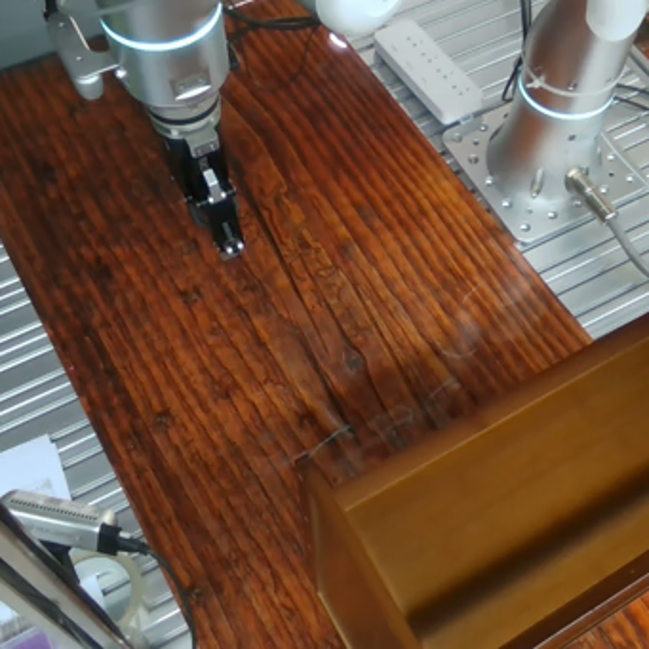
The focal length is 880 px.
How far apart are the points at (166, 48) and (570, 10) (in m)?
0.49
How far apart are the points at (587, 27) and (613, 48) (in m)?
0.05
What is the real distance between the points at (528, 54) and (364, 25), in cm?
46.2
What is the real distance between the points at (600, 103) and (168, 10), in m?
0.62
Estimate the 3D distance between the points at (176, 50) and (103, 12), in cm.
6.2
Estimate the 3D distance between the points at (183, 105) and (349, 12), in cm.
18.9
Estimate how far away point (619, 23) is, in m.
0.98
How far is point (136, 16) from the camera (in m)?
0.68
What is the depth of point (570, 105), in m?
1.09
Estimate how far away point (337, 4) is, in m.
0.65
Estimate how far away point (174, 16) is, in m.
0.69
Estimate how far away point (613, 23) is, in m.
0.98
